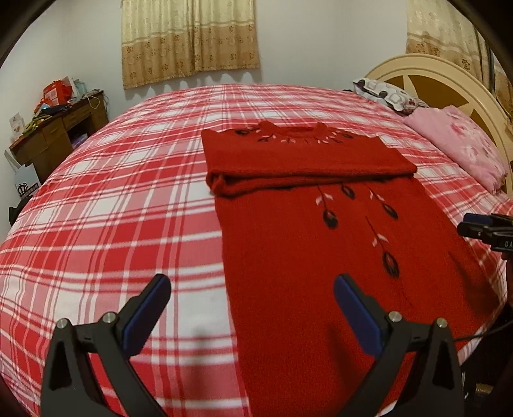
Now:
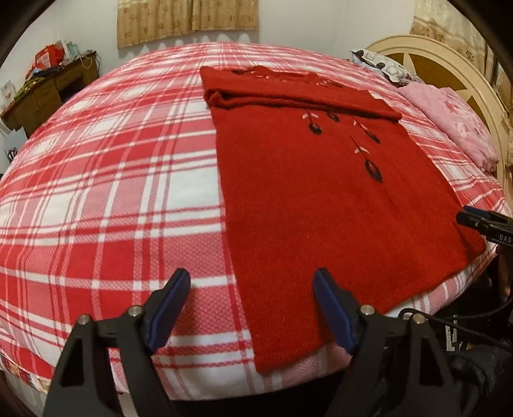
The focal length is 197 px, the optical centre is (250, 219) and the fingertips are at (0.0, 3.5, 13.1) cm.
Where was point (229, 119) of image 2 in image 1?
[235, 217]
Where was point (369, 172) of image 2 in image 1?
[386, 269]
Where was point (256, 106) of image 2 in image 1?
[264, 192]
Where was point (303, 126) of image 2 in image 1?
[316, 216]
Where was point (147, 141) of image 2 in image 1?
[149, 243]
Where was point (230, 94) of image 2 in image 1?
[235, 177]
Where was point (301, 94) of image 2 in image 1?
[314, 167]
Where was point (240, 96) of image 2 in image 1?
[247, 178]
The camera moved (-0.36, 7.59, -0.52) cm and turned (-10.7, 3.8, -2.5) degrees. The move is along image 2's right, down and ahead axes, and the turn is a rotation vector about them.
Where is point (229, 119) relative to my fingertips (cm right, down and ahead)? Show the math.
Match in image 1: (235, 217)
Lens distortion: too large to triangulate
Estimated depth ~ 21.3 cm
Right of the camera ~ -2.6 cm
Down from the camera ~ -11.9 cm
From the fingertips = (right, down, depth) - fingertips = (-2.6, -11.9, 21.3) - (0.0, 3.5, 13.1) = (-2.6, -15.4, 8.2) cm
Between the fingers? no
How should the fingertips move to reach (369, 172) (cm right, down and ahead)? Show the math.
Match in image 1: (386, 269)
Lens distortion: too large to triangulate
Estimated depth ~ 18.2 cm
Right of the camera ~ 12.9 cm
Down from the camera ~ -5.1 cm
From the fingertips = (right, down, depth) - fingertips = (12.9, -5.1, 18.2) - (0.0, 3.5, 13.1) = (12.9, -8.6, 5.1) cm
Between the fingers? no
